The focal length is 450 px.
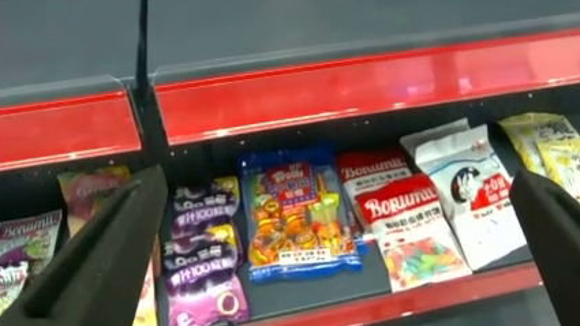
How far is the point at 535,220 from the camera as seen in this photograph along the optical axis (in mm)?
110

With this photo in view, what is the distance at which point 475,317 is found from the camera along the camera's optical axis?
0.98 meters

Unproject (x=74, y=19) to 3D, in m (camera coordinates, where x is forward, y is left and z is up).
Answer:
(0.363, 0.167, 0.110)

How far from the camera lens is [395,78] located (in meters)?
0.32

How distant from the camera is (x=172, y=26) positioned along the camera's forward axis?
34.4cm

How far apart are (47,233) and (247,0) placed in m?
0.55

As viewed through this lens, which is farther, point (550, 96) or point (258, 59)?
point (550, 96)

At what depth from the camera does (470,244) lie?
0.65 metres

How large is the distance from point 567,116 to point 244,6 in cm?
75.0

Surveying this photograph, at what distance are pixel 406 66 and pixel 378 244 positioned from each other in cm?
39.7

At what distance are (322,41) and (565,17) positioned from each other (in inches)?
7.24

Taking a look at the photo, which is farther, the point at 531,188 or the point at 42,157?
the point at 42,157

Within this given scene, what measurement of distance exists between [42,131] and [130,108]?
60 mm

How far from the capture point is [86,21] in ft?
1.18

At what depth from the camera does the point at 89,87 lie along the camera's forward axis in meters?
0.30

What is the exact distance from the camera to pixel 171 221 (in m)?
0.72

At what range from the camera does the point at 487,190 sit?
2.255 ft

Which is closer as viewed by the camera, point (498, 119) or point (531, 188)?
point (531, 188)

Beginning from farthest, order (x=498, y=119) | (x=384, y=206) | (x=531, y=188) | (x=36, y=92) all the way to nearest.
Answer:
1. (x=498, y=119)
2. (x=384, y=206)
3. (x=36, y=92)
4. (x=531, y=188)

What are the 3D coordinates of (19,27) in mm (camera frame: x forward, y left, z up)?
(359, 207, 103)

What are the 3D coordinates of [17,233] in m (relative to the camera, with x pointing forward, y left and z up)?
(0.719, 0.437, -0.115)

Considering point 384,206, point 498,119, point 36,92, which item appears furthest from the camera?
point 498,119

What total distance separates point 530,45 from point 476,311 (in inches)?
32.80
